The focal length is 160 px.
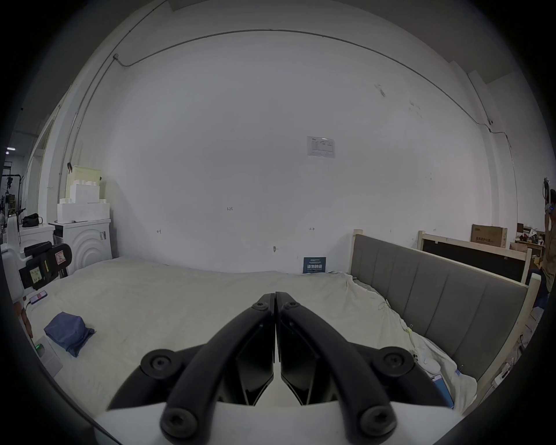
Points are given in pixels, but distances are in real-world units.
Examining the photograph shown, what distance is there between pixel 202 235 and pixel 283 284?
0.701 m

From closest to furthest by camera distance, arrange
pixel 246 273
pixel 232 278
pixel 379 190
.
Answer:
1. pixel 232 278
2. pixel 246 273
3. pixel 379 190

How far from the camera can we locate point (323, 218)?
3.974 feet

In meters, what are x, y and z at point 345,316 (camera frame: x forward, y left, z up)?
(0.600, -0.288, -0.403)

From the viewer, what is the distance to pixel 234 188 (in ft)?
3.831

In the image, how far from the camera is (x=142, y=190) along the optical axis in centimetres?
112.8

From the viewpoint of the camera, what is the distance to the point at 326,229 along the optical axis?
121.8cm

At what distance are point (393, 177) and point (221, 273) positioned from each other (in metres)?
1.633

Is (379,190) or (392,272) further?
(379,190)

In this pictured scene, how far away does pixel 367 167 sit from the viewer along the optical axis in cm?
119.9

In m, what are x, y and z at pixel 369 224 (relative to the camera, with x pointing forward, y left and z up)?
(1.232, -0.756, -0.013)

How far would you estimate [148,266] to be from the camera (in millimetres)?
996

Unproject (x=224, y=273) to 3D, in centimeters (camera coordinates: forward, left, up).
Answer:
(109.1, 38.0, -36.0)

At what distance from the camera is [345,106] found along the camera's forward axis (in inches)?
45.31

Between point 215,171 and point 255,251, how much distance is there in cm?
67.8

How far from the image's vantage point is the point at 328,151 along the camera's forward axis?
1.177m

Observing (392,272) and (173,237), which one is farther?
(173,237)

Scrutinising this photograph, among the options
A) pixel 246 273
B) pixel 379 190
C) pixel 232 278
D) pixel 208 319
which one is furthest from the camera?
pixel 379 190

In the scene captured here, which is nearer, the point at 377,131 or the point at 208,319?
the point at 208,319

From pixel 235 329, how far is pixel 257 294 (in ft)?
2.754

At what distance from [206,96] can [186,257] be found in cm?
141.6

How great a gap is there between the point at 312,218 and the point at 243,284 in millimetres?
677

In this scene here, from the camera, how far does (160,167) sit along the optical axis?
112.4 centimetres
